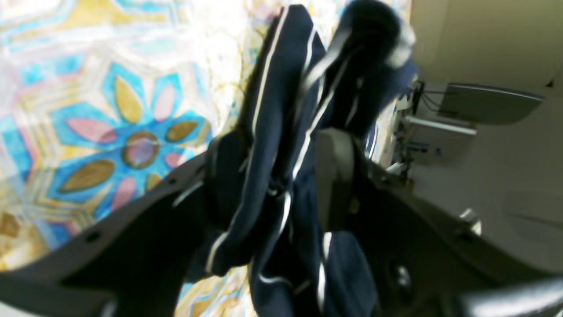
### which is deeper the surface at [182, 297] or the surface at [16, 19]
surface at [182, 297]

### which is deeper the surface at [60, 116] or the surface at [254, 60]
surface at [254, 60]

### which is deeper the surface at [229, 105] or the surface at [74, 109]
surface at [229, 105]

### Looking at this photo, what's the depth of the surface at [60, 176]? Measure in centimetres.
8.5

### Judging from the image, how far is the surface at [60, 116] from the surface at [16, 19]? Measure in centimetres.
3.0

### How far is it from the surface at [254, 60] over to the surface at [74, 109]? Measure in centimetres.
9.5

